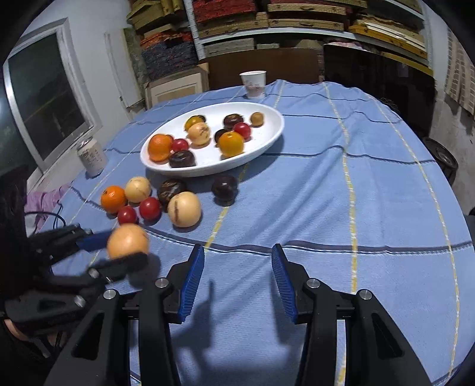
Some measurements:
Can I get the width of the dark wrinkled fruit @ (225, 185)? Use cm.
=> ~2.9cm.
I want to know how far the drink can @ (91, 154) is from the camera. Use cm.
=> ~31.4cm.
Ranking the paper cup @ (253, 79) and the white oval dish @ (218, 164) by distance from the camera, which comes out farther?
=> The paper cup.
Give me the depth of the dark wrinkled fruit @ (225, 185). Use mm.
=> ~207mm.
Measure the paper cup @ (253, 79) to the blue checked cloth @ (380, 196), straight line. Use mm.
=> ~441mm.
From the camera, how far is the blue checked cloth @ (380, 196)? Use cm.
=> ~18.0cm.
